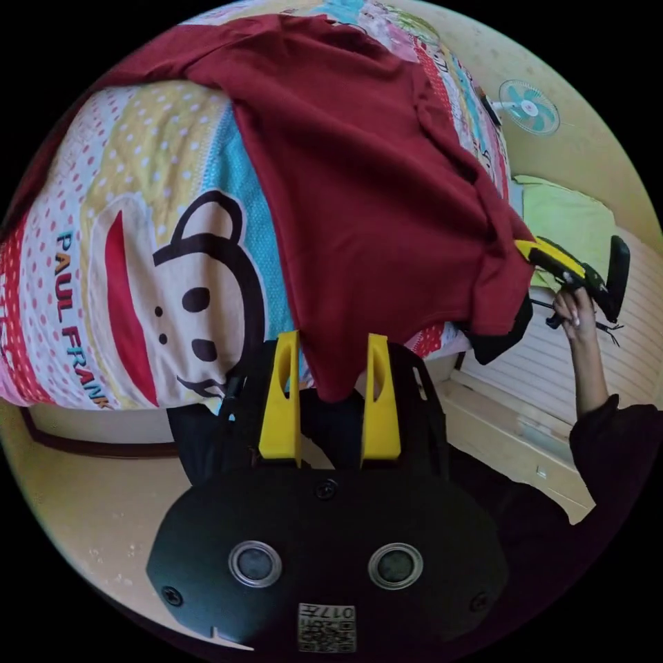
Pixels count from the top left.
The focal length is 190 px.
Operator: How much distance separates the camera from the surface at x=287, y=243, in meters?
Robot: 0.134 m
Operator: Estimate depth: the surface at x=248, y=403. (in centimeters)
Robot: 7.6 cm
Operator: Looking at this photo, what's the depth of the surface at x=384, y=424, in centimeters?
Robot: 7.1 cm
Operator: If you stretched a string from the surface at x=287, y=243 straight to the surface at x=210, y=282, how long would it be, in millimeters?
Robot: 65 mm
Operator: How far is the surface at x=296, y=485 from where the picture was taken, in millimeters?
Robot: 46 mm
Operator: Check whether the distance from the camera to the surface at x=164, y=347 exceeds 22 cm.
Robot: no
